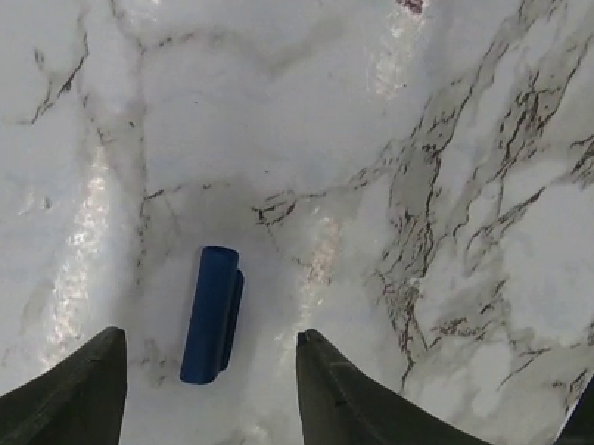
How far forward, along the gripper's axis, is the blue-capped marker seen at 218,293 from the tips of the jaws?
2.3 centimeters
